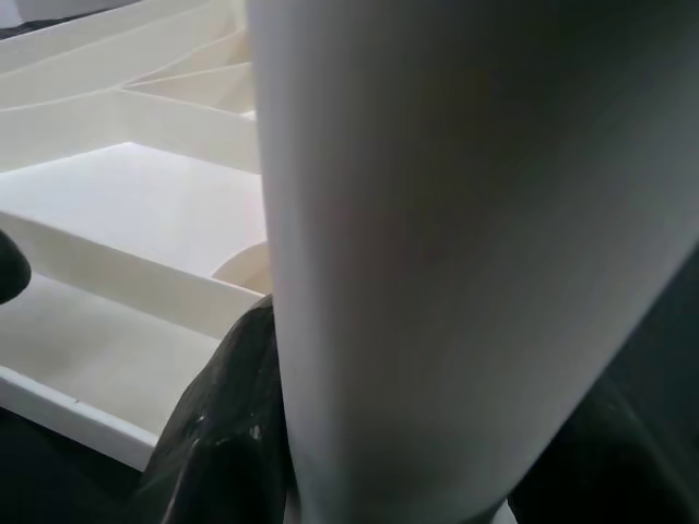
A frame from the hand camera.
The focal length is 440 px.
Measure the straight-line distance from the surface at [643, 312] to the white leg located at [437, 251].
roughly 1.3 inches

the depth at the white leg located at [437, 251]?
roughly 2.0 inches

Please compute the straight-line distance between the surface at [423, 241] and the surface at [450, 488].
roughly 1.3 inches

